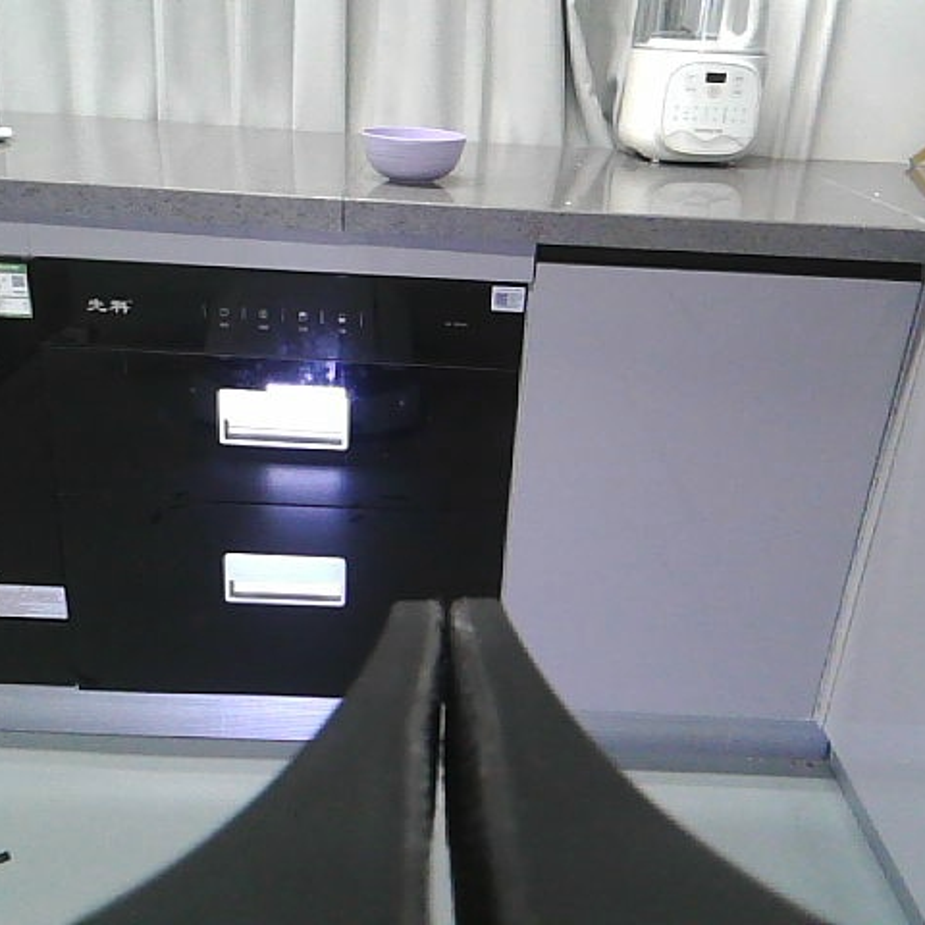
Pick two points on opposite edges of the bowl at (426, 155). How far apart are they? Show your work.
Real size ≈ 11.8 cm
Edge pixels: (367, 155), (459, 155)
Size in the image = 459 − 367 = 92 px
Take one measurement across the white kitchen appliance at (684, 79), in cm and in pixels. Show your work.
Real size ≈ 20.1 cm
Edge pixels: (624, 77), (761, 82)
Size in the image = √((761 − 624)² + (82 − 77)²) = 137 px
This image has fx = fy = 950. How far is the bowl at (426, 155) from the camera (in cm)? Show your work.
Distance from the camera = focal length × real size ÷ size in the image = 950 × 11.8 ÷ 92 = 121.8 cm
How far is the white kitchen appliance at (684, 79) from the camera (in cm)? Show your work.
Distance from the camera = focal length × real size ÷ size in the image = 950 × 20.1 ÷ 137 = 139.4 cm
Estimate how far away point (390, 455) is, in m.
1.223
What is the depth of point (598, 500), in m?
1.240
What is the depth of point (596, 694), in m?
1.379
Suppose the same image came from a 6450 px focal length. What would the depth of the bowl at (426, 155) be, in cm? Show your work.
Distance from the camera = focal length × real size ÷ size in the image = 6450 × 11.8 ÷ 92 = 827.3 cm
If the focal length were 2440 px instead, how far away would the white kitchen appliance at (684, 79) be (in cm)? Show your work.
Distance from the camera = focal length × real size ÷ size in the image = 2440 × 20.1 ÷ 137 = 358.0 cm
